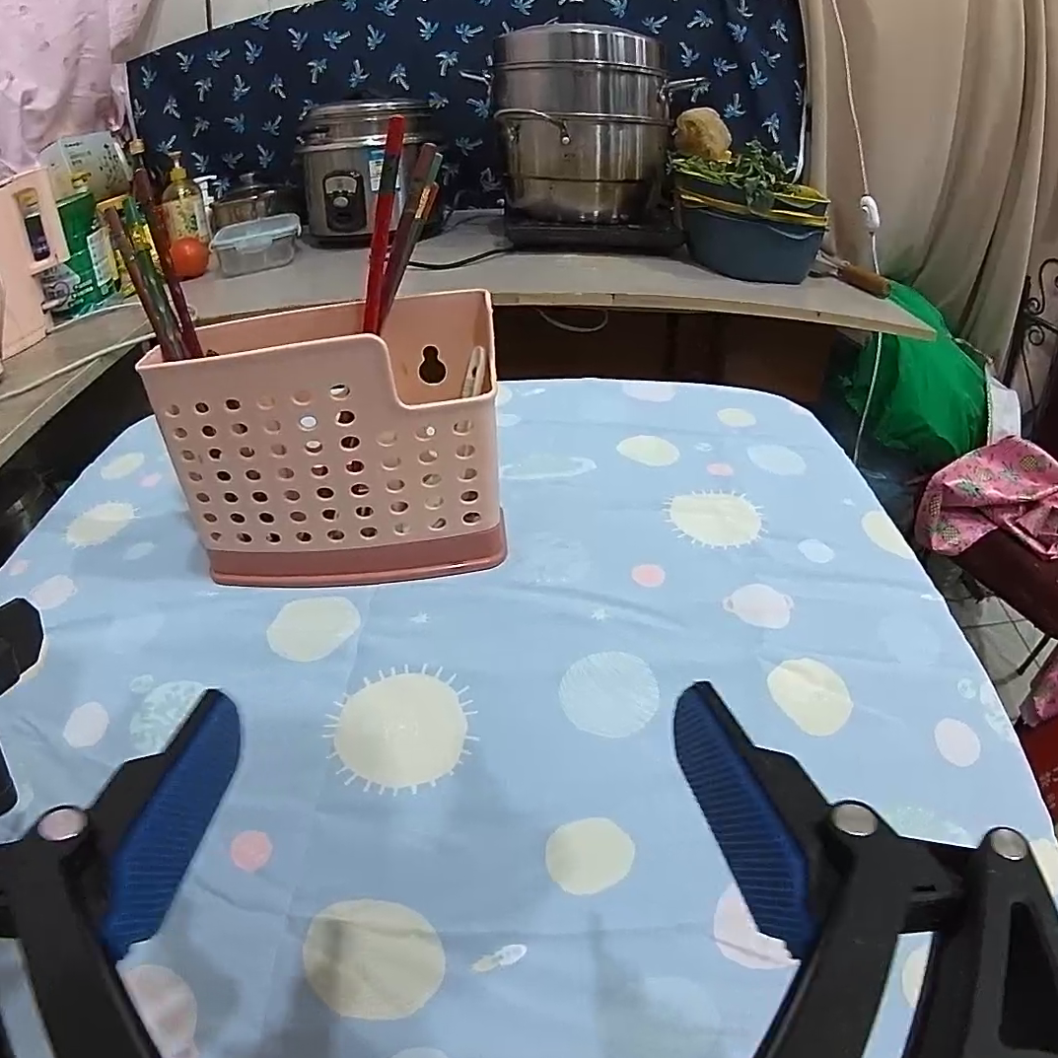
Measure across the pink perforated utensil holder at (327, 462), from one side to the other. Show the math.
True span ≈ 16.1 cm
Opposite edges: (311, 308), (342, 585)
Apparent span = √((342 - 311)² + (585 - 308)²) = 279 px
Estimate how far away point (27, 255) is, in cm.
62.1
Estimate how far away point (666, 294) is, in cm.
68.6
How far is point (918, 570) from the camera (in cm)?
31.8
